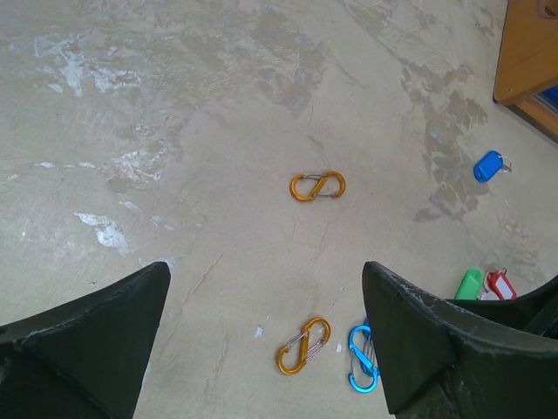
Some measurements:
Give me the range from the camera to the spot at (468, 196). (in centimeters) Its depth is about 35.9cm.
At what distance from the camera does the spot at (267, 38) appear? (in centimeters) Estimated at 29.1cm.
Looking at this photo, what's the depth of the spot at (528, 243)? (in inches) Close to 15.2in.
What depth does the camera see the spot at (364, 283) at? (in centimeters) It's roughly 14.3cm from the lens.
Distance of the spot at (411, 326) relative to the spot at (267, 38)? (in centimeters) It comes to 27.3cm.
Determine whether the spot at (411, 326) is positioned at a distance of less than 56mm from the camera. No.
